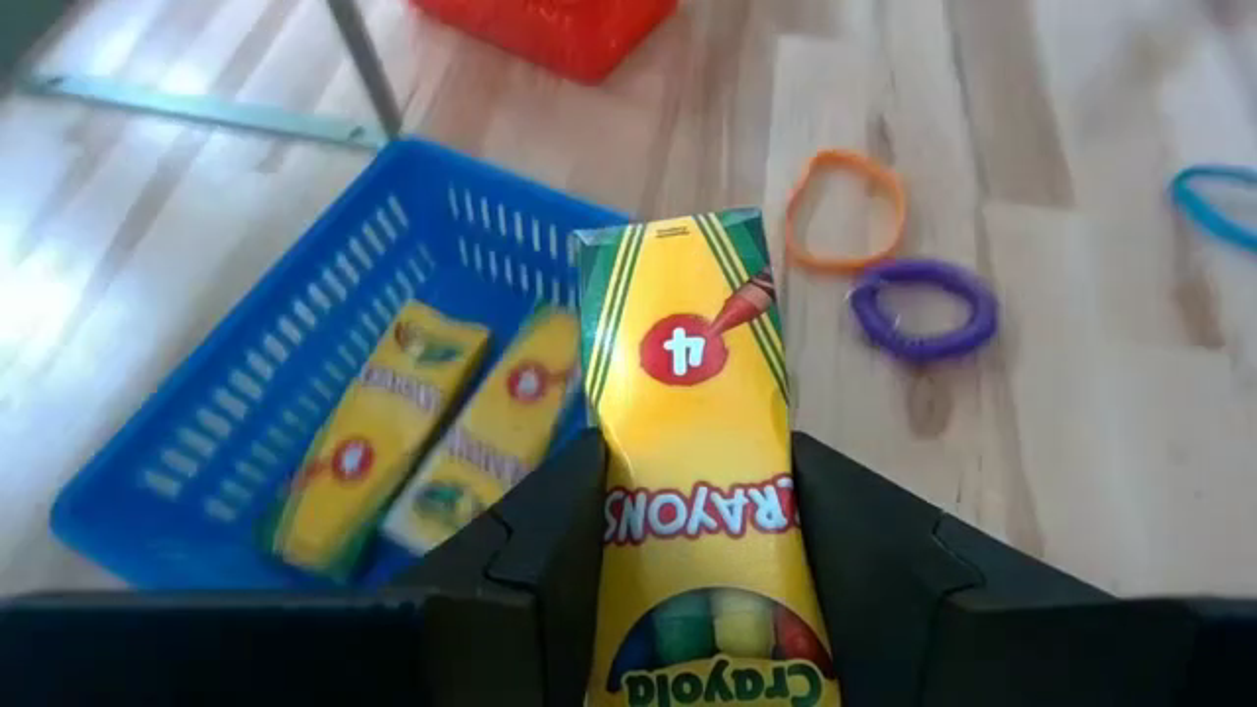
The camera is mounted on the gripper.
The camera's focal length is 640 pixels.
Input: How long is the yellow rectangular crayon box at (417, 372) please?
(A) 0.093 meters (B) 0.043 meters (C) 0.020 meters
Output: (A)
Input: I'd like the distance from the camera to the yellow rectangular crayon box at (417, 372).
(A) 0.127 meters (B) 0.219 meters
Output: (B)
